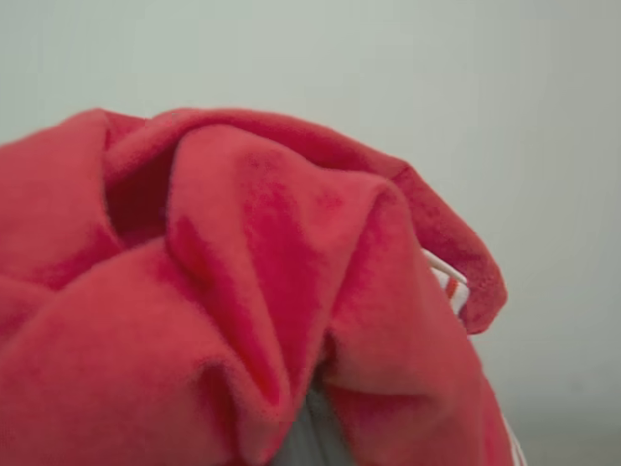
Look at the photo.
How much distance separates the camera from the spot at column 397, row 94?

62 cm

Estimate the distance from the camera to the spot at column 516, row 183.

69 cm

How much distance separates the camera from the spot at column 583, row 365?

79 cm

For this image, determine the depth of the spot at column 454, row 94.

64 cm

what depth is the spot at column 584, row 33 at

67 cm

